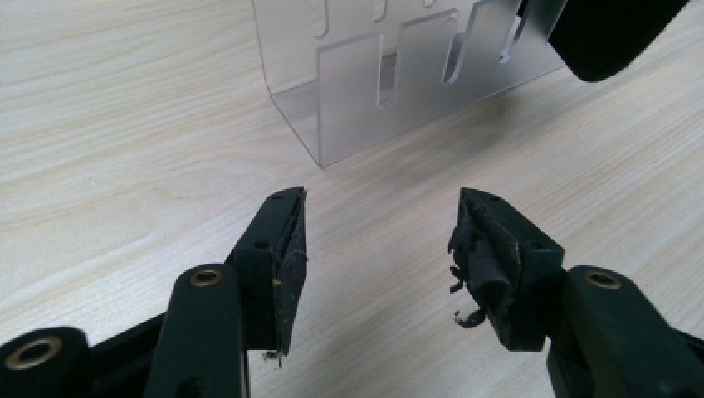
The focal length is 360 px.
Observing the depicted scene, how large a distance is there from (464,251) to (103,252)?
0.481 feet

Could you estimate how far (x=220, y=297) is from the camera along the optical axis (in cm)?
6.4

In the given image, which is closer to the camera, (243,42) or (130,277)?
(130,277)

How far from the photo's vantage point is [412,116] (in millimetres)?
192

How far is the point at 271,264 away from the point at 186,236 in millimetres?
103

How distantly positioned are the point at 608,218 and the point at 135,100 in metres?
0.262

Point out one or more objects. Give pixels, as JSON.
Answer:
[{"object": "rack", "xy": [391, 75]}]

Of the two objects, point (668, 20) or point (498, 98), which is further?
point (498, 98)

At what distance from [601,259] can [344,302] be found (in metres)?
0.120

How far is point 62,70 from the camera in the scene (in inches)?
8.56

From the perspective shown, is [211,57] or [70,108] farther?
[211,57]

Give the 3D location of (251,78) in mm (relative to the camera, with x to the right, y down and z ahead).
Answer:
(-62, -75, 222)

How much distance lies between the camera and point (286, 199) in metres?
0.097

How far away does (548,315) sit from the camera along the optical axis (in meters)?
0.076

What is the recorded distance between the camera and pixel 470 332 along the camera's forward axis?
142 millimetres

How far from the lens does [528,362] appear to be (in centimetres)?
13.7

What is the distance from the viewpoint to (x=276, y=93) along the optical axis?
21.2 centimetres

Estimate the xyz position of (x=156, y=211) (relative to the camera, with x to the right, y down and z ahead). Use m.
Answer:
(-0.090, 0.006, 0.165)
